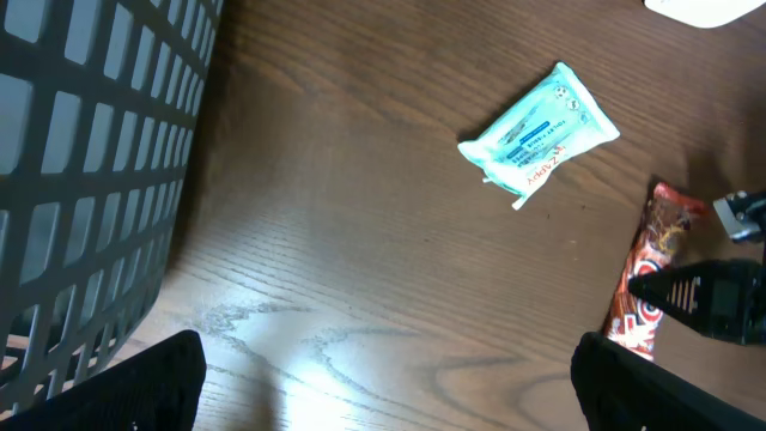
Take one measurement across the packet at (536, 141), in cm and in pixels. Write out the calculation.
Real size: about 12.0 cm
Opposite edges: (488, 181), (592, 96)
Size in pixels = sqrt((592 - 488)^2 + (181 - 96)^2) = 134 px
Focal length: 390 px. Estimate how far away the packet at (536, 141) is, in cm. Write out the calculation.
Distance = focal length * real size / size in pixels = 390 * 12.0 / 134 = 34.9 cm
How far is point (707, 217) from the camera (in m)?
0.419
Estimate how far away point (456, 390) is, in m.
0.390
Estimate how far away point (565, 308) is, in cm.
40.1
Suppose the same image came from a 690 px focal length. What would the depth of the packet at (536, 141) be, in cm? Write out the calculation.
Distance = focal length * real size / size in pixels = 690 * 12.0 / 134 = 61.8 cm
